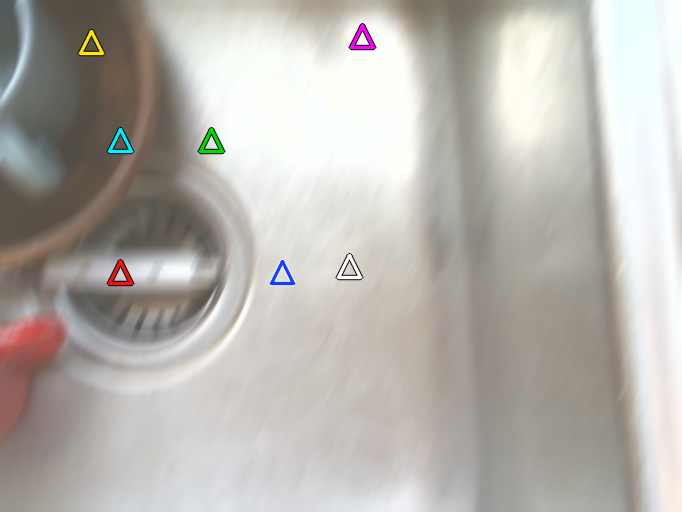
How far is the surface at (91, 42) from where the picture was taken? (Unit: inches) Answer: 14.9
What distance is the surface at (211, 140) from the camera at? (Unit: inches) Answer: 15.6
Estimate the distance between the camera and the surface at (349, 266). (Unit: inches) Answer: 15.7
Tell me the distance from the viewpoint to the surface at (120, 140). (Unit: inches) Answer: 14.9
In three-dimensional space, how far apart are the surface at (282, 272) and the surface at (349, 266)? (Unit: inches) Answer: 1.4
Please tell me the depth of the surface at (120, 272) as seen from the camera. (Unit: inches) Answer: 15.0
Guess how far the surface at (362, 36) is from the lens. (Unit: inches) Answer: 15.9
